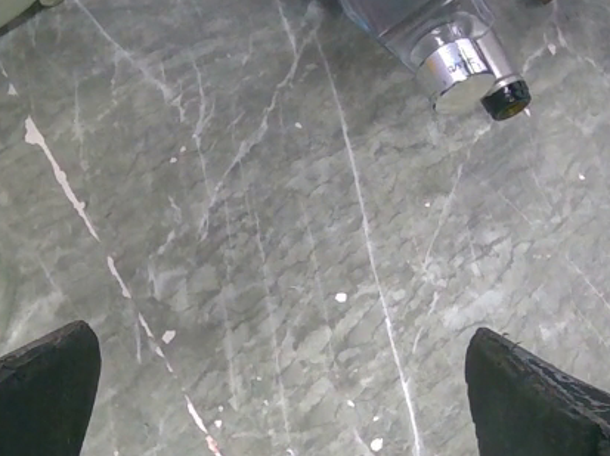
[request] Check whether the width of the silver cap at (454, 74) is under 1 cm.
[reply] no
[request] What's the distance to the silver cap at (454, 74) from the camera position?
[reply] about 30.4 cm
